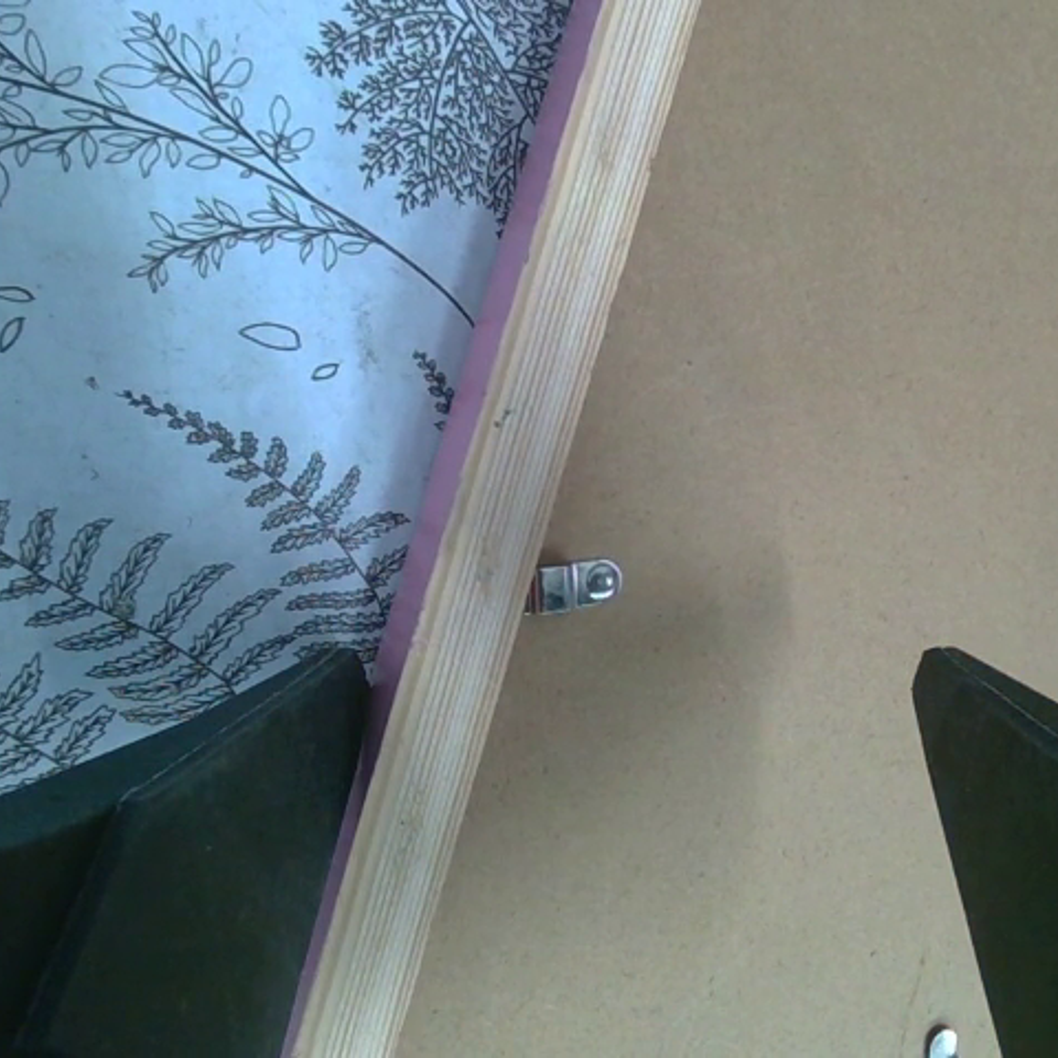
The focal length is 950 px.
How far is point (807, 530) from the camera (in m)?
0.18
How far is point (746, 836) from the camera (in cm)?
18.6
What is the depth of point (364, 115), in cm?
14.8
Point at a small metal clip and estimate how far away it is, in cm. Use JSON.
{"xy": [574, 585], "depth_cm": 16.2}
